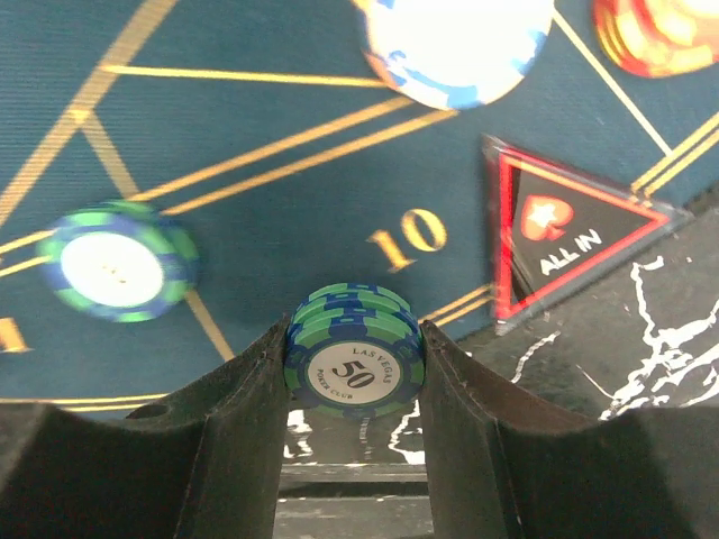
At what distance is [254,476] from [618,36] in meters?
0.133

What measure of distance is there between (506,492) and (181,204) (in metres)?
0.117

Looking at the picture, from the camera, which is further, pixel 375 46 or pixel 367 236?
pixel 367 236

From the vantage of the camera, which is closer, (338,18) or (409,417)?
(338,18)

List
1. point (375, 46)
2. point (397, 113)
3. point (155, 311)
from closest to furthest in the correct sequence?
1. point (375, 46)
2. point (397, 113)
3. point (155, 311)

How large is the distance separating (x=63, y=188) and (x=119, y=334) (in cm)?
5.7

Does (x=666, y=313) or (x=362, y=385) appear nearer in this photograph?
(x=362, y=385)

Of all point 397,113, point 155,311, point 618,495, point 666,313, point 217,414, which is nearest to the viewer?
point 618,495

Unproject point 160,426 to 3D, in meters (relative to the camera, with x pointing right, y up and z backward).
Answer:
(-0.029, -0.022, -0.063)

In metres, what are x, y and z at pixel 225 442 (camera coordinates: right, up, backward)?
(-0.022, -0.027, -0.071)

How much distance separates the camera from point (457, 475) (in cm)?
8.8

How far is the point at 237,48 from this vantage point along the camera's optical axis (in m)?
0.111

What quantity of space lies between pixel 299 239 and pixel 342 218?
1.6cm

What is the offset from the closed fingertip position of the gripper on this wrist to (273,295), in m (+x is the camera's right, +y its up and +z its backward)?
(-0.029, 0.012, -0.005)

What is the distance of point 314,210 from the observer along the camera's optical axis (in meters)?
0.137

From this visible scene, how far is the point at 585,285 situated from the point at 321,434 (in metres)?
0.131

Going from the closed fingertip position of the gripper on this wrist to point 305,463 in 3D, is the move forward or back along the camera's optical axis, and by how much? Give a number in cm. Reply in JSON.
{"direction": "forward", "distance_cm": 6.9}

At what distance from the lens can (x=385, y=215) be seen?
0.456 ft

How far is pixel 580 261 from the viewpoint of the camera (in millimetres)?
144

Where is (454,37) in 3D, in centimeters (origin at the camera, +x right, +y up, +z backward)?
(2.2, 5.4, -10.0)

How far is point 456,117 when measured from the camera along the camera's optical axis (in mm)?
123

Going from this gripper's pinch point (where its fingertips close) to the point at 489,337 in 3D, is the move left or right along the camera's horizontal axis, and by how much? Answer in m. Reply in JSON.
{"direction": "right", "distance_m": 0.052}

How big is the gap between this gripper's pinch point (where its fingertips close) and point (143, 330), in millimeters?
78

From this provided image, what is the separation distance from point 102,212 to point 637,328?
19.8cm

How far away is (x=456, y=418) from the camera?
89 mm

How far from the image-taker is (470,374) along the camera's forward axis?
0.097m

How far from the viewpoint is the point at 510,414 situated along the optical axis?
0.073m
